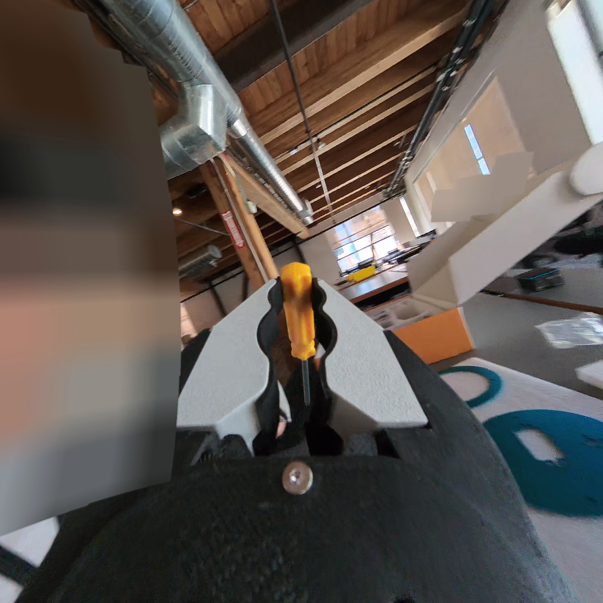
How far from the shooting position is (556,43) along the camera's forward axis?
288.1 cm

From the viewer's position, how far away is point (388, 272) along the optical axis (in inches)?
90.16

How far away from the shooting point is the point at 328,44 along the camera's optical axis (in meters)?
2.990

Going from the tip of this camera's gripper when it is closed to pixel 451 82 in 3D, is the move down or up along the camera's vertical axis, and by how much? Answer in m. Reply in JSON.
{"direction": "up", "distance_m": 3.422}

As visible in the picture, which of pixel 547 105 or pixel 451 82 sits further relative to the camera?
pixel 451 82

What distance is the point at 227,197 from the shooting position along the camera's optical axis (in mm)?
2908

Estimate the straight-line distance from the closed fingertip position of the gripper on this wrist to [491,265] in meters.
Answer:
0.450

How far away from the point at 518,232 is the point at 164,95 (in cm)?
270.1

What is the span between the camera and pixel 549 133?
11.081 ft

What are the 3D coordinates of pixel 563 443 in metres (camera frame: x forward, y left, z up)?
(0.225, -0.232, -0.126)

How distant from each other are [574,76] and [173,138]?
4.413 metres

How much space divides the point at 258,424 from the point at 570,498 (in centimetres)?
26.2

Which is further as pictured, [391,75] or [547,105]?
[391,75]

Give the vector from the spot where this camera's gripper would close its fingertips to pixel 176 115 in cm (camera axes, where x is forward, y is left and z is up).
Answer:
(190.0, 101.7, 149.4)

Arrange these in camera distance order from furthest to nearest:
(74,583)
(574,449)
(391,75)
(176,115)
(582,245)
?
1. (391,75)
2. (176,115)
3. (582,245)
4. (574,449)
5. (74,583)

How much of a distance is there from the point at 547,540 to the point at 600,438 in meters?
0.110

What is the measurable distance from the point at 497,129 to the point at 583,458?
6030mm

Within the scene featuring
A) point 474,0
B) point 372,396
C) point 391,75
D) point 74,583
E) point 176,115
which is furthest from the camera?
point 391,75

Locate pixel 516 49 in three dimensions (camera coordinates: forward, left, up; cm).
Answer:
(334.9, -284.1, 334.0)

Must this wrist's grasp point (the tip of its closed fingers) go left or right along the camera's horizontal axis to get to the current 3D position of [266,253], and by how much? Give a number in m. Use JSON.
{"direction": "left", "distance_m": 0.424}

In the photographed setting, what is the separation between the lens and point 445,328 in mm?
463

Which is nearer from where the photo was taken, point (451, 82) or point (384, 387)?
point (384, 387)

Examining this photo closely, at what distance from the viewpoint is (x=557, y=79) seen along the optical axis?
9.908ft

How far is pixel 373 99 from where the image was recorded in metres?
3.869

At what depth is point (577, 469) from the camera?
0.201 meters

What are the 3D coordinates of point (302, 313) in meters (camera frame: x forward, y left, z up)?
(0.144, 0.000, -0.007)

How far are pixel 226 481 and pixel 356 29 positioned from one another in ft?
14.385
